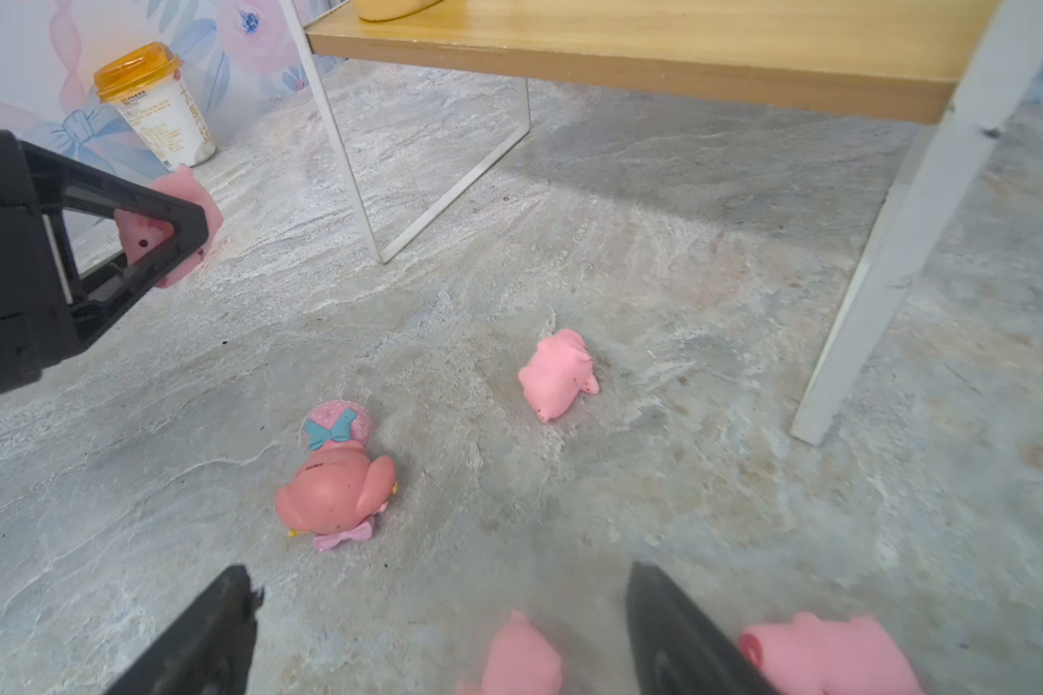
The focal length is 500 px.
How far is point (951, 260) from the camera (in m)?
0.28
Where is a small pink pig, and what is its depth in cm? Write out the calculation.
Position in the image: (556, 374)
Edge pixels: (523, 391), (591, 358)
Span in the image = √((591 - 523)² + (391 - 358)²) = 76 px
True span ≈ 3.8 cm
Distance = focal length · true span / span in the image = 500 · 3.8 / 76 = 25.0 cm
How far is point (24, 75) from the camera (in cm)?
51.7
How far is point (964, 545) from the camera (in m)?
0.19
